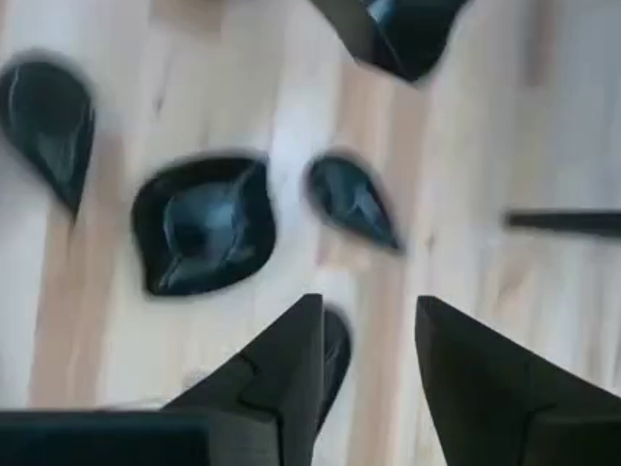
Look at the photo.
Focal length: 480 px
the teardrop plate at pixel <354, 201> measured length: 4 inches.
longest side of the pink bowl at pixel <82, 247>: Can't see any pink bowl.
